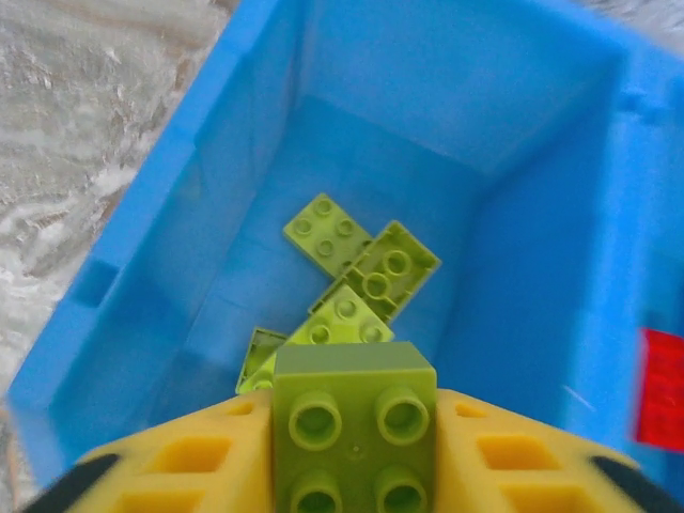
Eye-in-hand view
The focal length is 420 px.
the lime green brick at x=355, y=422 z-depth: 3.1 in
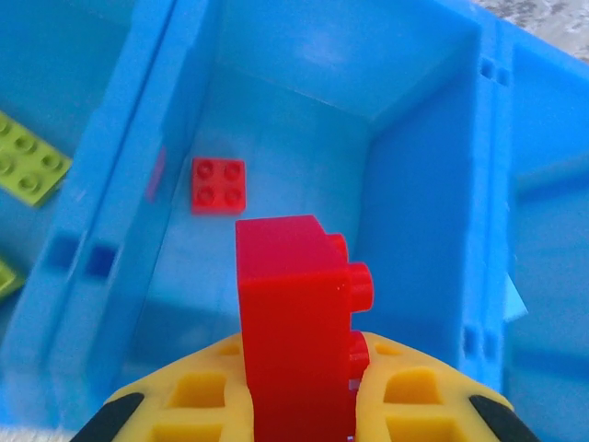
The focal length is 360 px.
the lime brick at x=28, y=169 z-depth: 7.6 in
